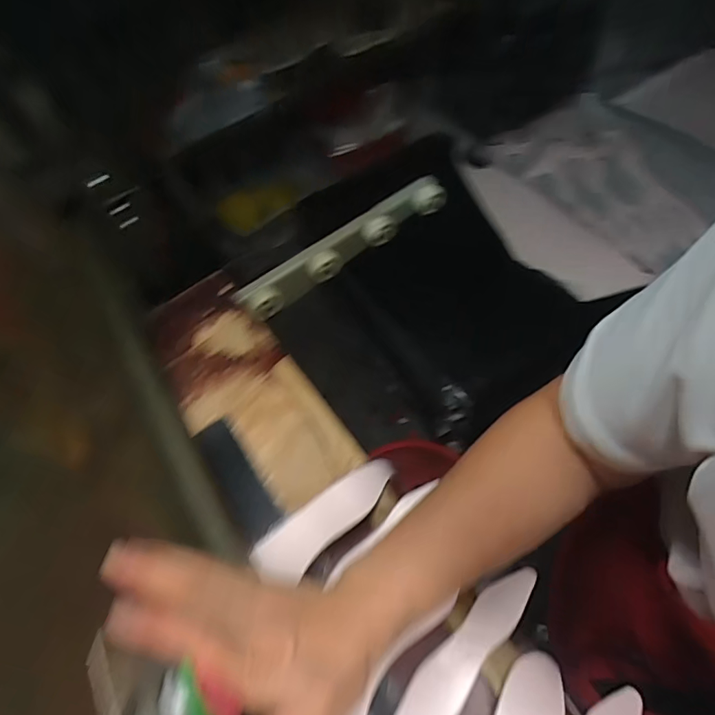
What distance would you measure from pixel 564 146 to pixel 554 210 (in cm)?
35.2

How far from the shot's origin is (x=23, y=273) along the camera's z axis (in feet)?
1.480

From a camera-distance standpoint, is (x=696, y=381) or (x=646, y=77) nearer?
(x=696, y=381)

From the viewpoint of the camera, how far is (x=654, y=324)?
0.232 metres

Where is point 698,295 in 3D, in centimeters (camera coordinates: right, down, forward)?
(15.4, -2.8, 20.5)

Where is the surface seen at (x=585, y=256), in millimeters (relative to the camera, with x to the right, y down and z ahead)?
(552, -246, 1100)

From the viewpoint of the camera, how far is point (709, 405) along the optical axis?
206 mm

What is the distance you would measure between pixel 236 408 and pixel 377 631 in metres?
0.337

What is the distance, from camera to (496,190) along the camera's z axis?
49.49 inches

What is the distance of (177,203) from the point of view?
4.676 feet

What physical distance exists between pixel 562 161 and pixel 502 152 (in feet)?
0.612

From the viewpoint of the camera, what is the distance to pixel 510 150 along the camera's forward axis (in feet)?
4.745

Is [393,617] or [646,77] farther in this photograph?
[646,77]

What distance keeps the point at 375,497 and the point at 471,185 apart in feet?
3.513

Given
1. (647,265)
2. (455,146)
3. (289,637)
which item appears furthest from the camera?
(455,146)

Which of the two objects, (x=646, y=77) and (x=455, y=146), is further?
(x=646, y=77)

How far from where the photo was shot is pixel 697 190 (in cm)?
114.8

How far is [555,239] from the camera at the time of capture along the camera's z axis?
1.153 metres

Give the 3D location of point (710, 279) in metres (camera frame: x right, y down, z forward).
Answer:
(0.155, -0.034, 0.199)

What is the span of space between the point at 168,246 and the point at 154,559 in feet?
4.660

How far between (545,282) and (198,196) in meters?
1.068

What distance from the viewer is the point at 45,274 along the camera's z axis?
48.4cm

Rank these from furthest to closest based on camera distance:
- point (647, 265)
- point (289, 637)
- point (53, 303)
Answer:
point (647, 265) > point (53, 303) > point (289, 637)
